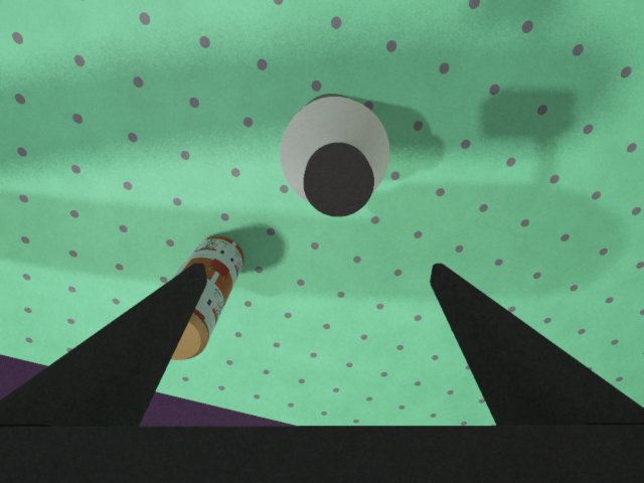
(1) Would the tool's pointing direction hit within 1.1 inches of the bottle? Reply YES or NO.
Solution: NO
(2) Should you shift left or right to be lined up with the spot at (296, 264)?
Solution: left
(3) How far are you from the can? Measure from the fingertips. I need it in inches.
Solution: 6.8 inches
(4) right of the claw: the spot at (290, 16)? Reply YES or NO.
Solution: NO
(5) Compute the x-y correction (tool frame, no approach) needed to point the gripper at the spot at (385, 103). I need it in inches.
Solution: right: 2.4 inches; up: 2.2 inches
